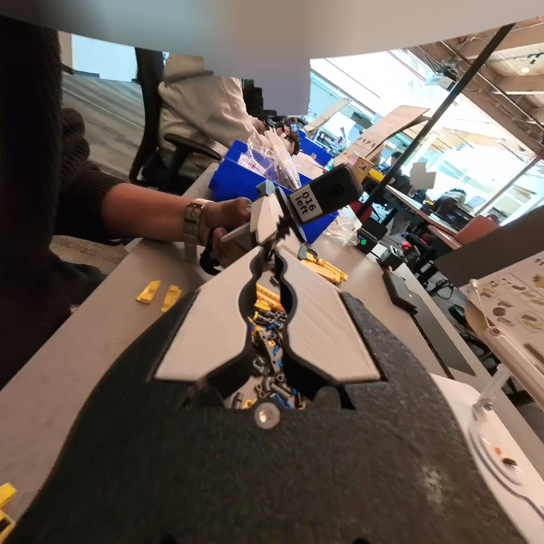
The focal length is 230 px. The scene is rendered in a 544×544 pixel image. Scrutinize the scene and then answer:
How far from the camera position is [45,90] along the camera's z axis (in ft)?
0.664

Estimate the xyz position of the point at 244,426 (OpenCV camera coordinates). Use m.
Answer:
(-0.006, 0.034, 0.050)

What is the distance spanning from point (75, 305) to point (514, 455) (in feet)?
2.263

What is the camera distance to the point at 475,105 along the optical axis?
4.911 m

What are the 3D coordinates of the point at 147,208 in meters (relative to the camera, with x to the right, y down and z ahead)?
(-0.172, -0.088, 0.316)

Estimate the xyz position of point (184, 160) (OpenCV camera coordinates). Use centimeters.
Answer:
(-39.1, -49.8, 101.8)

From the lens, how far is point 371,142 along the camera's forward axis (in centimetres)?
122.1

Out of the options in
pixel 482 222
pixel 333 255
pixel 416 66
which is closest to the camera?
pixel 333 255

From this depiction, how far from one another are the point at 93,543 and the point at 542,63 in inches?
277.01

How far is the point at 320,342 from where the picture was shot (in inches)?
2.94

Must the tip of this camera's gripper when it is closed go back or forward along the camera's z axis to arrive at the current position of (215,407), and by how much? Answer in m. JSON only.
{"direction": "back", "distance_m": 0.096}

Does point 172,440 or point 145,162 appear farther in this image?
point 145,162

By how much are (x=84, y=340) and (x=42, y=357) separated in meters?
0.028

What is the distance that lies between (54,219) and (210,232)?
0.556ft

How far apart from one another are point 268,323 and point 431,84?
6879 millimetres

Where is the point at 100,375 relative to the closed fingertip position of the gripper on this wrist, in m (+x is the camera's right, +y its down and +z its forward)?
(-0.145, 0.102, 0.040)

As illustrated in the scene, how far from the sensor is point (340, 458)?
46mm

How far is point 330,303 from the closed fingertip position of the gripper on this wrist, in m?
0.071

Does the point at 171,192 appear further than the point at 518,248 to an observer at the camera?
Yes

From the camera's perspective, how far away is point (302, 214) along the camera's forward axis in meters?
0.296

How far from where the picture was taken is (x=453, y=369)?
46.0 centimetres

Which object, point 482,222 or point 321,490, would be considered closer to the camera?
point 321,490

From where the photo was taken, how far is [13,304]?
0.684 feet

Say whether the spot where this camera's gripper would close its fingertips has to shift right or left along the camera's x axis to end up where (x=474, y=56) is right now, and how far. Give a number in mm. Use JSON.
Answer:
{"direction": "right", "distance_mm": 3763}

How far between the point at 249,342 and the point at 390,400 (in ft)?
0.139

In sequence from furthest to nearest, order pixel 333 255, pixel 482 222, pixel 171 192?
pixel 482 222 > pixel 171 192 > pixel 333 255

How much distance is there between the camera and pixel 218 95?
910mm
